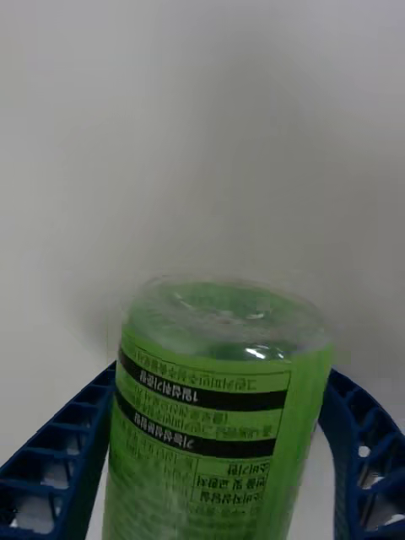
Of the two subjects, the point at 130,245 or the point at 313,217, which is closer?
the point at 313,217

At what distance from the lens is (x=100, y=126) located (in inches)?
5.67

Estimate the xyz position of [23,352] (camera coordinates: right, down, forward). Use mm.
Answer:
(-97, 44, 182)

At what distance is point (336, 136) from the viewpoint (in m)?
0.113

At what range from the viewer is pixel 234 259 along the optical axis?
13.2 centimetres

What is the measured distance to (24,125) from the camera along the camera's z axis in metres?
0.158

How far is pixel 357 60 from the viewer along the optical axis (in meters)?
0.107

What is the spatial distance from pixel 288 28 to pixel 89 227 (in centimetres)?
11.1

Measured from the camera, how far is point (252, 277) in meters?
0.131

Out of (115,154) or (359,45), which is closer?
(359,45)

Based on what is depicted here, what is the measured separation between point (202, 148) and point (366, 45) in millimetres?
63

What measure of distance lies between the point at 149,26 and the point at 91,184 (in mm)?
68

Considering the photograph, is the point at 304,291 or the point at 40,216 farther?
the point at 40,216

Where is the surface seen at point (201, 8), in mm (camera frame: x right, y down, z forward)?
(1, -98, 122)

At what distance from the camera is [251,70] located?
119 mm

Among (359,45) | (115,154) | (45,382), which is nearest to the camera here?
(359,45)

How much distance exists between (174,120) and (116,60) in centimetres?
3.7

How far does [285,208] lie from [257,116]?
35mm

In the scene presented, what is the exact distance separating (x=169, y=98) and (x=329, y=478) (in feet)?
0.545

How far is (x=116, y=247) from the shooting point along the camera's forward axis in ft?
0.494

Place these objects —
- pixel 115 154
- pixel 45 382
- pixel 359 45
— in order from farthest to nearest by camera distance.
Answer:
pixel 45 382 → pixel 115 154 → pixel 359 45

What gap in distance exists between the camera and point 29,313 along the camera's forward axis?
0.577 ft

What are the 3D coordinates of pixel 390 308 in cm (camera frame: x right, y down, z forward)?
(6.7, 1.3, 11.5)
